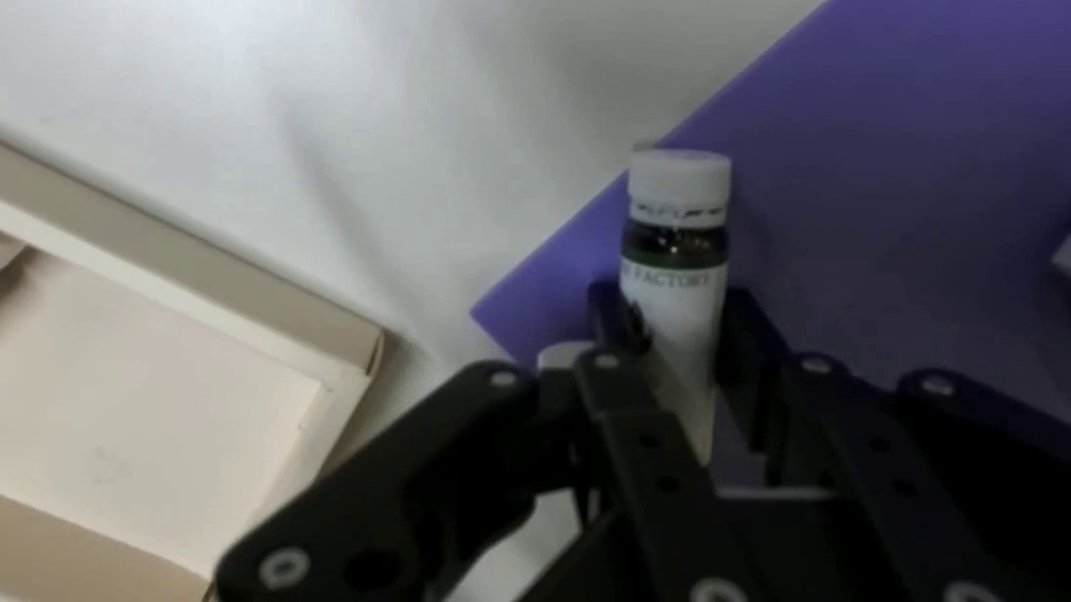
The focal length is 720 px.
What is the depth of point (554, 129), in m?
0.167
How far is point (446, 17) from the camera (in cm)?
15.8
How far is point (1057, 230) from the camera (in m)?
0.185
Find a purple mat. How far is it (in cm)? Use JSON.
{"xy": [893, 142], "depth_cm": 17.5}
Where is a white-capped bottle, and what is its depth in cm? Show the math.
Location: (680, 293)
Endpoints: (626, 301), (722, 309)
Apparent span = sqrt((722 - 626)**2 + (309 - 301)**2) = 96 px
Real span ~ 2.1 cm
Depth = focal length * real span / apparent span = 720 * 2.1 / 96 = 15.8 cm
